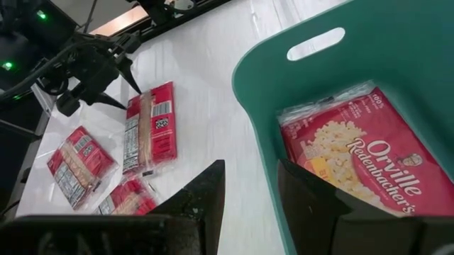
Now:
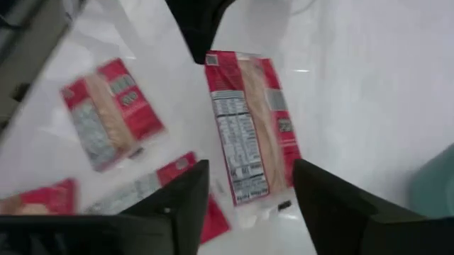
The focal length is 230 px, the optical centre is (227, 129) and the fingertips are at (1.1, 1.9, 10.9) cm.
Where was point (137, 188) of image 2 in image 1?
[100, 210]
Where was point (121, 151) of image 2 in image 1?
[87, 188]
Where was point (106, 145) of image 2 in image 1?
[78, 188]
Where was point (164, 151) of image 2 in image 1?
[115, 178]
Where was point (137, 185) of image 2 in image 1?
[99, 207]
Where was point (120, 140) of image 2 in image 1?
[86, 181]
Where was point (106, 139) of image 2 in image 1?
[77, 184]
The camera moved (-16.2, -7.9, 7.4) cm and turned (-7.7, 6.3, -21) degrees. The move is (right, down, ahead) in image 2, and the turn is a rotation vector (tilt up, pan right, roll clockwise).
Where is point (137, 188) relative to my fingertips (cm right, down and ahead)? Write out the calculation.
Match in image 1: (100, 210)
Lens distortion: small
Corrected for the turn = (100, 210) rotated by (7.7, -6.3, 21) degrees = (52, 125)
Disparity in x = 52 − 137 = -85 px
Pixels from centre = 52 − 227 = -175 px
Depth = (focal length × move right − pixels from centre × move ahead) ÷ disparity = (230 × (-16.2) − (-175) × 7.4) ÷ (-85) = (-3726 − (-1295)) ÷ (-85) = -2431 ÷ (-85) = 28.6 cm
Right of the camera ≈ -11.2 cm
Down from the camera ≈ 7.5 cm
Offset = (right, down, depth) − fingertips = (-11.2, 7.5, 28.6) − (1.1, 1.9, 10.9) = (-12.3, 5.6, 17.7) cm
Would the fingertips close on that exact spot? no
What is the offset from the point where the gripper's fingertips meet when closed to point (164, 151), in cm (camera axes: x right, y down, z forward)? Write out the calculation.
Match in image 1: (115, 178)
Lens distortion: small
Corrected for the turn = (115, 178) rotated by (7.7, -6.3, 21) degrees = (78, 99)
Disparity in x = 78 − 164 = -86 px
Pixels from centre = 78 − 227 = -149 px
Depth = (focal length × move right − pixels from centre × move ahead) ÷ disparity = (230 × (-16.2) − (-149) × 7.4) ÷ (-86) = (-3726 − (-1102.6)) ÷ (-86) = -2623.4 ÷ (-86) = 30.5 cm
Right of the camera = (x − centre x) × depth ÷ focal length = (164 − 227) × 30.5 ÷ 230 = -8.4 cm
Down from the camera = (y − centre y) × depth ÷ focal length = (151 − 129) × 30.5 ÷ 230 = 2.9 cm
Offset = (right, down, depth) − fingertips = (-8.4, 2.9, 30.5) − (1.1, 1.9, 10.9) = (-9.5, 1.0, 19.6) cm
Would the fingertips close on that exact spot? no
